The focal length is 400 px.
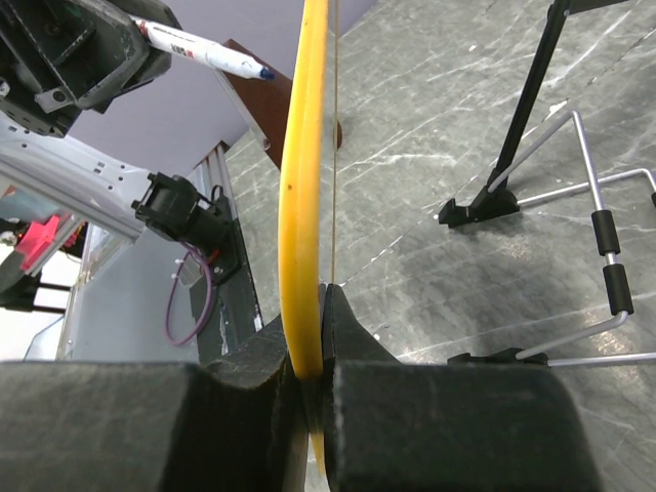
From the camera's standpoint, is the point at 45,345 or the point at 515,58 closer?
the point at 515,58

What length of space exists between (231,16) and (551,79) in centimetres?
58.0

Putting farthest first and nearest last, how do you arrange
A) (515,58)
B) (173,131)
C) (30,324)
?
(30,324) > (173,131) > (515,58)

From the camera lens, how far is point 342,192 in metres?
0.55

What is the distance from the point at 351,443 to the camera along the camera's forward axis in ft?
0.10

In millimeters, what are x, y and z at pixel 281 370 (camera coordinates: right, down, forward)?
(-10, 23, 75)

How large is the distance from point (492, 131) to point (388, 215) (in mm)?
147

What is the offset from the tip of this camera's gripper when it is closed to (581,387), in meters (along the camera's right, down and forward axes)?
(0.180, 0.084, 0.135)

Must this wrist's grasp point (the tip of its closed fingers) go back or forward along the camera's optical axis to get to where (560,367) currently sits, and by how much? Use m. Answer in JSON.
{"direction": "forward", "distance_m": 0.149}

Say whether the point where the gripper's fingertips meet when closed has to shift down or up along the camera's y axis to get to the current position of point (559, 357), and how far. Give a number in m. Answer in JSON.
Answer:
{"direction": "down", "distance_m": 0.067}

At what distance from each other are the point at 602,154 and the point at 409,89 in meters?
0.29

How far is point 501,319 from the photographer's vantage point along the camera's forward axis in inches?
13.46

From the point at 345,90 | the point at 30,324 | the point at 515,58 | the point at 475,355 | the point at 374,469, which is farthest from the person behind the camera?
the point at 30,324

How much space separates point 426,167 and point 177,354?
450mm

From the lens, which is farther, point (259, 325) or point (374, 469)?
point (259, 325)

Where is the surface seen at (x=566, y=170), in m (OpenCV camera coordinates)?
(0.212, -0.067, 0.369)

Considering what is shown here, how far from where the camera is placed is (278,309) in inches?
20.60

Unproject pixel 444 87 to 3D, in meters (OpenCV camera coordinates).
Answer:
(0.142, -0.205, 0.527)

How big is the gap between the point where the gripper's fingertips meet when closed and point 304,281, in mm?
82

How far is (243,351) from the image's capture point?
8.6 cm

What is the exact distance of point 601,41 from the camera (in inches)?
16.22

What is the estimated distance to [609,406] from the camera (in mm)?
270

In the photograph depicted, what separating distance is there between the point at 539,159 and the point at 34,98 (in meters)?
0.45

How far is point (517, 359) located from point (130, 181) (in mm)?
531

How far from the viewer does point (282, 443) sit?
62 millimetres

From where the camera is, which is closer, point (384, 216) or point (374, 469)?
point (374, 469)

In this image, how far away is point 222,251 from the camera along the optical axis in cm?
65.7
